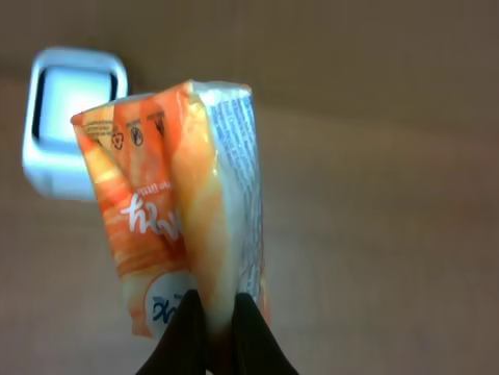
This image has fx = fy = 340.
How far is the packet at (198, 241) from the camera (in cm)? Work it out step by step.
Actual size ≈ 6.0 cm
Edges: (157, 93), (223, 330)
Size in the image = √((223 - 157)² + (330 - 93)²) = 246 px
Distance from the camera = focal length × actual size / size in the image = 340 × 6.0 / 246 = 8.3 cm
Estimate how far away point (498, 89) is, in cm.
36.3
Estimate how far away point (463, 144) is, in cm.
43.0
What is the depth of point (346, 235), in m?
0.373
